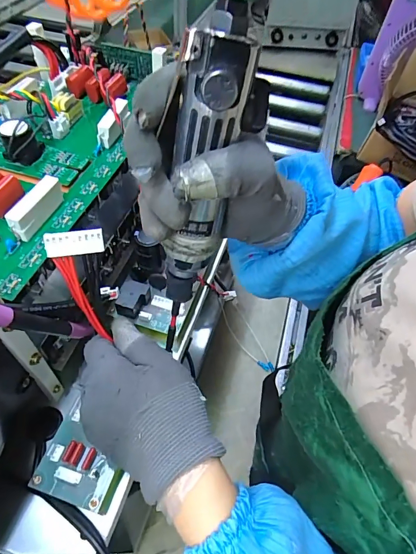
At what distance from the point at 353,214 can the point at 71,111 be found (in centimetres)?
26.2

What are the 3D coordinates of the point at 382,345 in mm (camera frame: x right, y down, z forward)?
(108, 43, 225)

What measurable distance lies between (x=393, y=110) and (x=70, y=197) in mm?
1037

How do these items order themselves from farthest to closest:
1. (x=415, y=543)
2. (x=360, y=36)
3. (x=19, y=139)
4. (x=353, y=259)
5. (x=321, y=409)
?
(x=360, y=36)
(x=353, y=259)
(x=19, y=139)
(x=321, y=409)
(x=415, y=543)

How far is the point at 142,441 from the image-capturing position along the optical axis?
221mm

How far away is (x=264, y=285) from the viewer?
0.309 metres

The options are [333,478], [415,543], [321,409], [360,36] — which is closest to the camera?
[415,543]

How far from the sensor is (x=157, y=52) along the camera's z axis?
33.9 centimetres

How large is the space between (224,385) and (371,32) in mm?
1729

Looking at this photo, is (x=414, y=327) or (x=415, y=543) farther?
(x=414, y=327)

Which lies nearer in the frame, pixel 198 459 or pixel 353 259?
pixel 198 459

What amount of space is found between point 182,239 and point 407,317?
14.7cm

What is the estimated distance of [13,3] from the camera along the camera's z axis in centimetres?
67.2

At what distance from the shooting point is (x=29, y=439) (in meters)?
0.315

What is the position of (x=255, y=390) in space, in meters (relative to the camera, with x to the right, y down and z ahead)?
(0.083, 0.203, 0.635)

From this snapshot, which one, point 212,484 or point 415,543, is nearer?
point 415,543

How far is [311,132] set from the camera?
1192 mm

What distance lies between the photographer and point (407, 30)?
1006 millimetres

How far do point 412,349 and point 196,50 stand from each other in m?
0.198

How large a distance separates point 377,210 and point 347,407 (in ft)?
0.630

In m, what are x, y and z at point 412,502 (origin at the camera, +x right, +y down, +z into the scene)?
(0.099, 0.110, 0.174)

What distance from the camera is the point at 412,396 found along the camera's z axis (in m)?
0.197

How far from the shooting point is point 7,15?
66.3 cm
